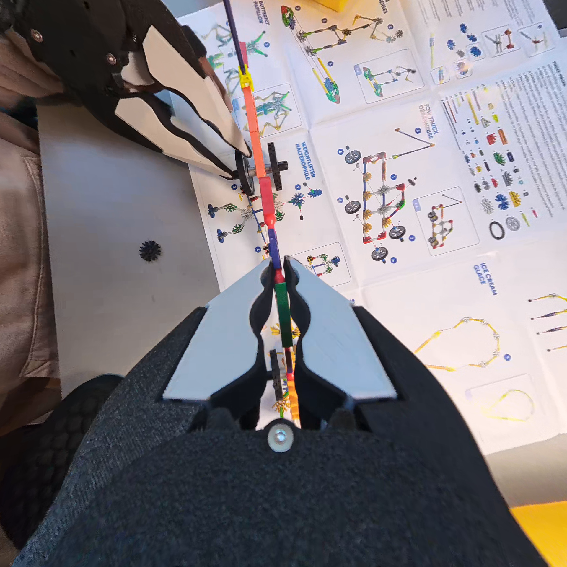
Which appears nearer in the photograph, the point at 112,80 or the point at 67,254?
the point at 112,80

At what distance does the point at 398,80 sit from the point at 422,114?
48 millimetres

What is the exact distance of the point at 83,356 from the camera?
0.262 m

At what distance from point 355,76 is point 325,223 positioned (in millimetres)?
175

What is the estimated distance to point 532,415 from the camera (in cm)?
23.2

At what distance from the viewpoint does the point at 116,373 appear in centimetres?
25.9

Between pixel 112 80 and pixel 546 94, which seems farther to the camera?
pixel 546 94

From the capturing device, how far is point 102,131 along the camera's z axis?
11.15 inches

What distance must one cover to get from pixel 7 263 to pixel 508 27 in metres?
0.600

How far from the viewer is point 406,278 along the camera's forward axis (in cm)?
25.1

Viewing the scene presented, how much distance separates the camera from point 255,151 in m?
0.188

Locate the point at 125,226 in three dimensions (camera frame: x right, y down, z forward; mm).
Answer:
(-181, -65, 272)

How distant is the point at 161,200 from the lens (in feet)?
0.896

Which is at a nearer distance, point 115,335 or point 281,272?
point 281,272

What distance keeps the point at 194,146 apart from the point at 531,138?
35.0 centimetres

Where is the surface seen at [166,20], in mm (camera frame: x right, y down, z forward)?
(-79, -178, 161)

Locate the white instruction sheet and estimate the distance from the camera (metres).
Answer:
[399, 291], 0.250 metres

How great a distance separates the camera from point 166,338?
0.081 metres
